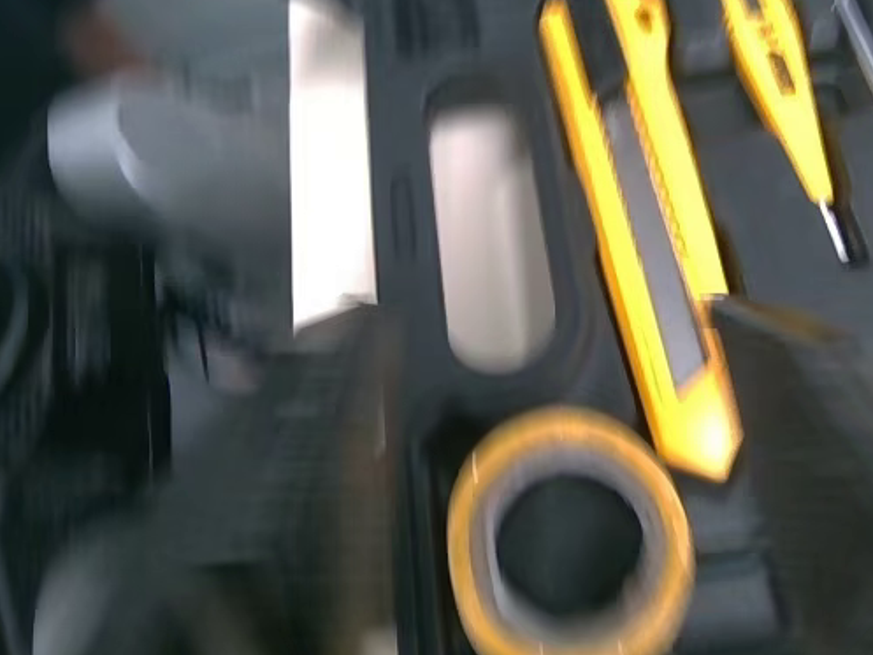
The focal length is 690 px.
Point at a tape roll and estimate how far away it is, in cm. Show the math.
Location: (568, 536)
Opposite edges: (448, 536), (691, 536)
Span in the image = 691 − 448 = 243 px
Real span ≈ 5.0 cm
Depth = focal length × real span ÷ span in the image = 690 × 5.0 ÷ 243 = 14.2 cm
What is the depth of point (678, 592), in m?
0.137
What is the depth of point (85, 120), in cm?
35.2
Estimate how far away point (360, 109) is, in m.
0.215
